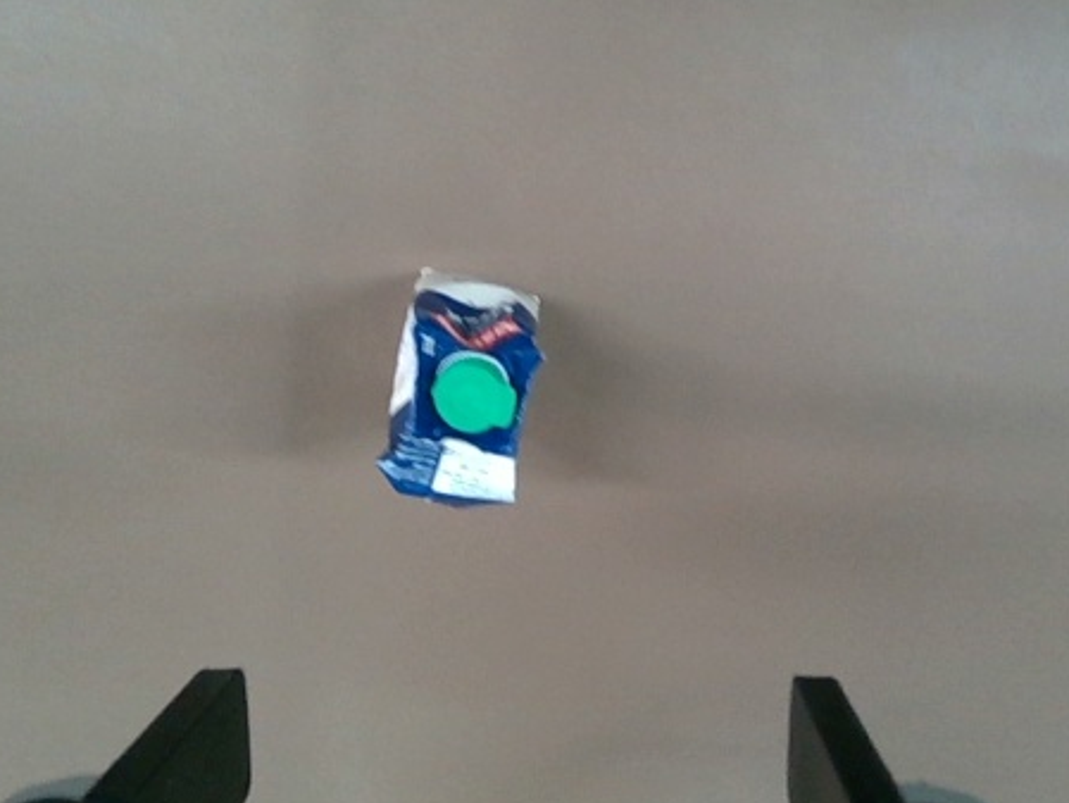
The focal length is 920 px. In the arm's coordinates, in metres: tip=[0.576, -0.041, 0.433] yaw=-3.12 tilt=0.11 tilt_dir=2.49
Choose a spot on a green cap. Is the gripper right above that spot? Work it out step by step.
Green cap: at (474, 396)
Going straight down, the gripper lands at: (511, 405)
Error right in the picture ≈ -0.016 m
Error up in the picture ≈ 0.004 m
Picture right, in the arm's axes = (cos(yaw), sin(yaw)) = (cos(-3.12), sin(-3.12)) = (-1.000, -0.022)
Picture up, in the arm's axes = (-sin(yaw), cos(yaw)) = (0.022, -1.000)
Move = error right × picture right + error up × picture up = -0.016 × (-1.000, -0.022) + 0.004 × (0.022, -1.000) = (0.016, -0.004) m
Goal = tip + move = (0.576, -0.041) + (0.016, -0.004) = (0.592, -0.045) m
Length of the move = √(0.016² + (-0.004)²) = 0.016 m
Lined up (within 0.02 m)? 0.016 < 0.02, so yes
